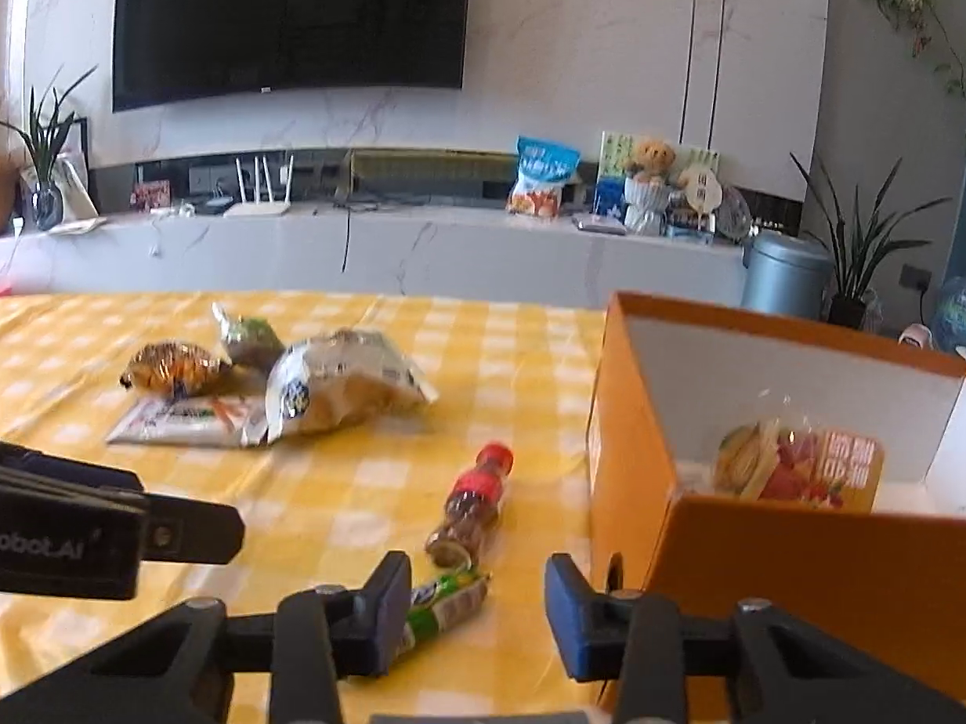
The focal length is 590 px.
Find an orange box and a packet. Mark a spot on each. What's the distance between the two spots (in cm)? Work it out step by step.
Orange box: at (943, 537), depth ~ 15.8 cm
Packet: at (342, 378), depth ~ 37.9 cm
Difference in the image plane ~ 26.3 cm
Depth difference = 37.9 - 15.8 = 22.1 cm
Total distance = sqrt(difference in the image plane**2 + depth difference**2) = sqrt(26.3**2 + 22.1**2) = 34.4 cm
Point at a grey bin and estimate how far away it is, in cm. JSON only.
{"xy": [786, 272], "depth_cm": 137.7}
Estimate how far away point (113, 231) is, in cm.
155.1
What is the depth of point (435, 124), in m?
1.630
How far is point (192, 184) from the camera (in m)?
1.727
